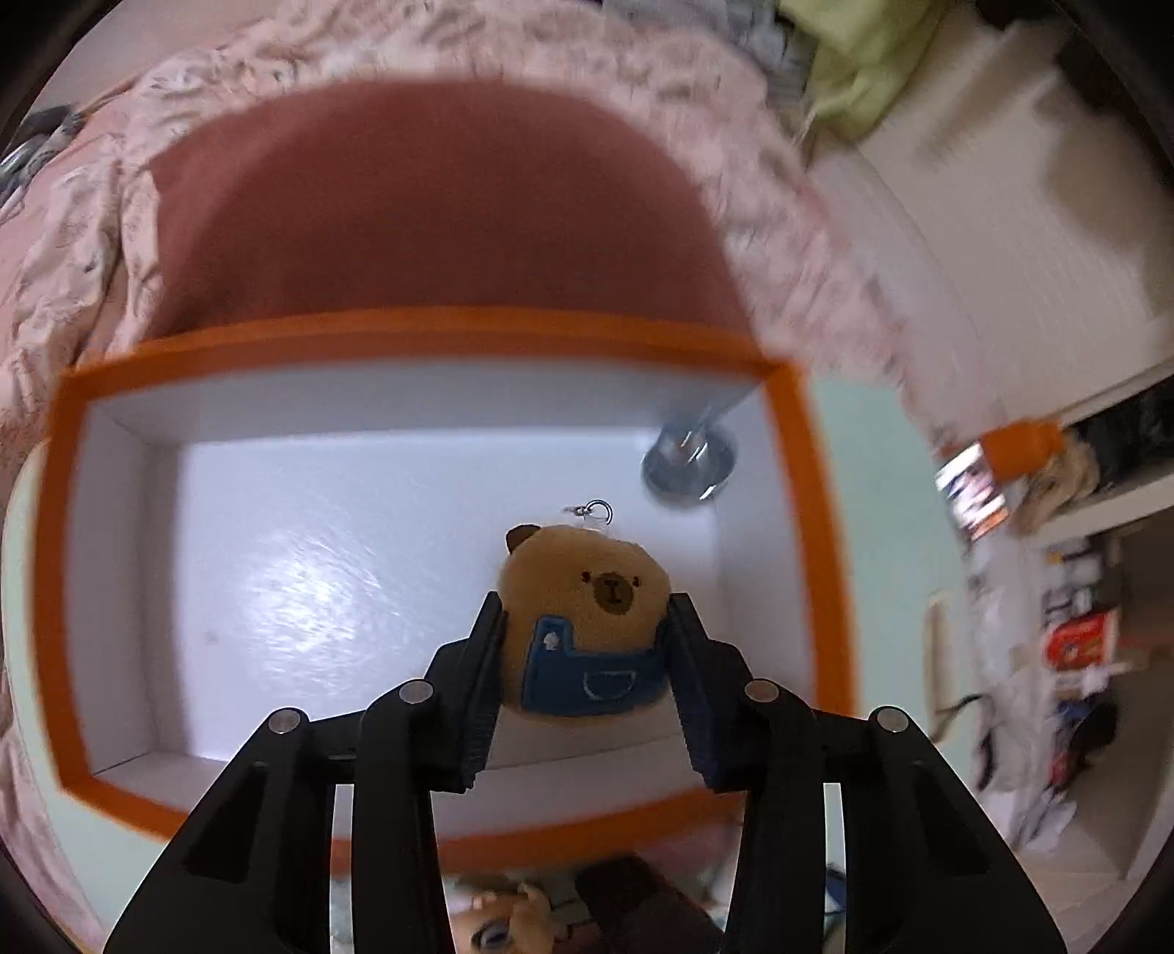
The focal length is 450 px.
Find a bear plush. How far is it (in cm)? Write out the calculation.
Location: (588, 617)
Endpoints: (508, 622), (662, 622)
Apparent span = 662 − 508 = 154 px
True span ≈ 3.7 cm
Distance from the camera = focal length × true span / apparent span = 450 × 3.7 / 154 = 10.8 cm
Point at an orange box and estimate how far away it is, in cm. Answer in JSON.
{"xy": [441, 338], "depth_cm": 10.4}
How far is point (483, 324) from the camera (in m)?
0.10
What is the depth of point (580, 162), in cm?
14.3
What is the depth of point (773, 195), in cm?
36.7
